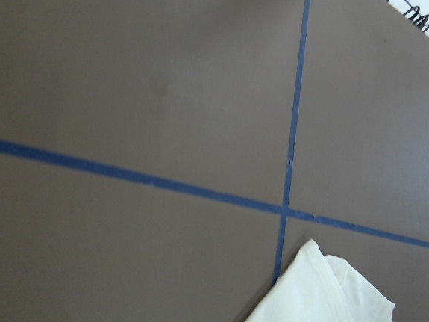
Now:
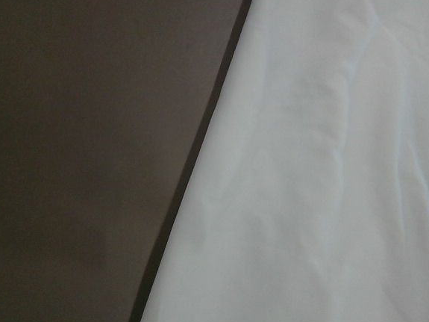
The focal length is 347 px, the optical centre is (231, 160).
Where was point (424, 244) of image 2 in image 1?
out of view
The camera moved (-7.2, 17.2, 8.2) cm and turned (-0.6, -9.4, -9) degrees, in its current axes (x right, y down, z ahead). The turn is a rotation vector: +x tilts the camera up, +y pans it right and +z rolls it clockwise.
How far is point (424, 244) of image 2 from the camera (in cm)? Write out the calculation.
In image 1: out of view, so can't triangulate
Depth by eye ≈ 28.8 cm
